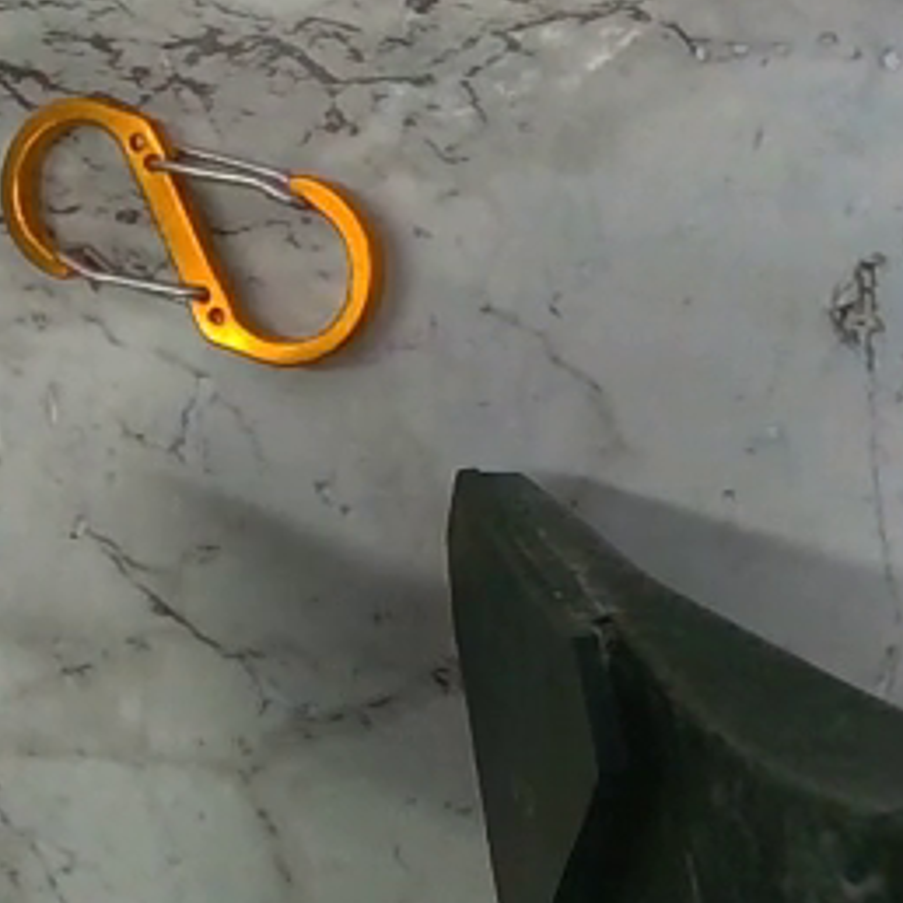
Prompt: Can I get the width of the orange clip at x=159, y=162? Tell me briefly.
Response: It's about 1.9 centimetres across.

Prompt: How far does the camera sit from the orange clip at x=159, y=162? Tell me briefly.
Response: 16.5 centimetres or so.

